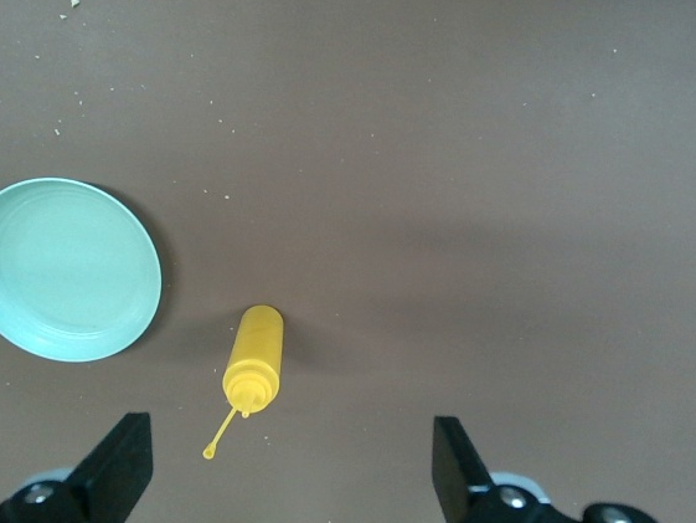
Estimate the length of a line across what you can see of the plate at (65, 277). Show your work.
Real span: about 19.6 cm
Edge pixels: (62, 179), (62, 360)
Apparent span = 360 - 179 = 181 px
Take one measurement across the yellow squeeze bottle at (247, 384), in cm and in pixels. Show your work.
Real span: about 4.6 cm
Edge pixels: (224, 378), (277, 393)
Apparent span = sqrt((277 - 224)^2 + (393 - 378)^2) = 55 px
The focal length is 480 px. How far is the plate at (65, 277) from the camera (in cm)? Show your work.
Depth = focal length * real span / apparent span = 480 * 19.6 / 181 = 52.0 cm
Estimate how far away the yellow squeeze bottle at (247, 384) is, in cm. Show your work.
Depth = focal length * real span / apparent span = 480 * 4.6 / 55 = 40.1 cm
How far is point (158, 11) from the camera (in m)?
0.451
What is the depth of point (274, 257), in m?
0.520
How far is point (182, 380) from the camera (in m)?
0.554
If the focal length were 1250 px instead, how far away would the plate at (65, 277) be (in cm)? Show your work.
Depth = focal length * real span / apparent span = 1250 * 19.6 / 181 = 135.4 cm
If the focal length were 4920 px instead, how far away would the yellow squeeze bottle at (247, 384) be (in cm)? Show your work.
Depth = focal length * real span / apparent span = 4920 * 4.6 / 55 = 411.5 cm
